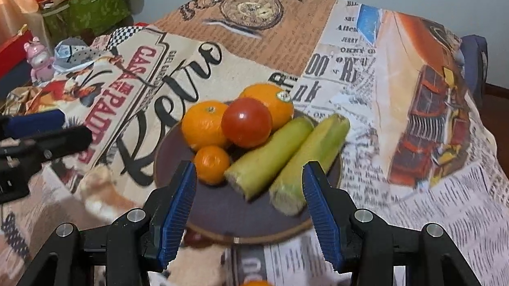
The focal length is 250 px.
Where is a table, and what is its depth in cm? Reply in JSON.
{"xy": [438, 162], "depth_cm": 22.6}
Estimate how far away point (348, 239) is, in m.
0.07
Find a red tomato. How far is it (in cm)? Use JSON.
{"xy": [247, 121], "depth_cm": 22.2}
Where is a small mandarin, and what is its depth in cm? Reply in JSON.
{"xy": [212, 164], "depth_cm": 22.8}
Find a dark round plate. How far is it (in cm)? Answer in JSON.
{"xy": [239, 215], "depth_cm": 21.1}
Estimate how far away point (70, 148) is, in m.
0.13
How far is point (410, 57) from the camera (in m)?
0.35
